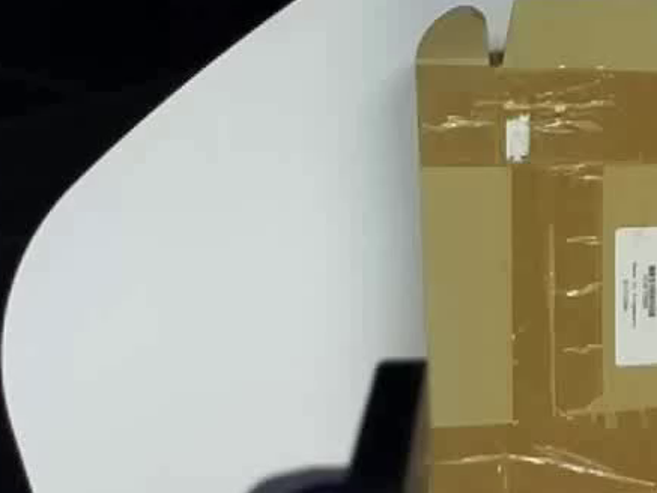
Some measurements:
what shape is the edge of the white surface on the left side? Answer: it's a smooth, rounded curve.
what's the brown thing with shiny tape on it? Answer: a cardboard box
Let me know the depth of point (x=402, y=311). Answer: 65.9 centimetres
what depth is the spot at (x=221, y=301) at Answer: 66.8 centimetres
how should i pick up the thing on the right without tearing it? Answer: support it from underneath, not by the flaps
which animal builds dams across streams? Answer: a beaver
